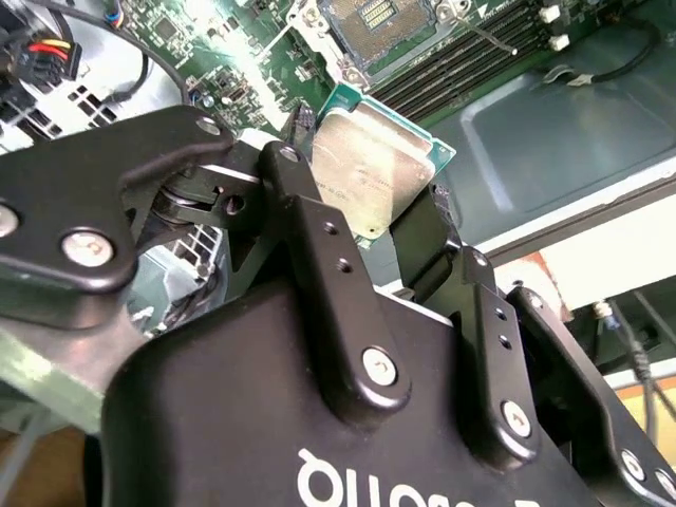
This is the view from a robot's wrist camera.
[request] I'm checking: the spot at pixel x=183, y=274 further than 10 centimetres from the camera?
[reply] Yes.
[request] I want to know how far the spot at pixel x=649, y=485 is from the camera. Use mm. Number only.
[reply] 83
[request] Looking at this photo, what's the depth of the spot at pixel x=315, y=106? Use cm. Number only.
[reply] 31.2
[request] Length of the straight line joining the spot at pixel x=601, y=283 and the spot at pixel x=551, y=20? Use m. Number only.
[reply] 0.322
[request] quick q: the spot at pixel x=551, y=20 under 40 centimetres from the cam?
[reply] Yes.
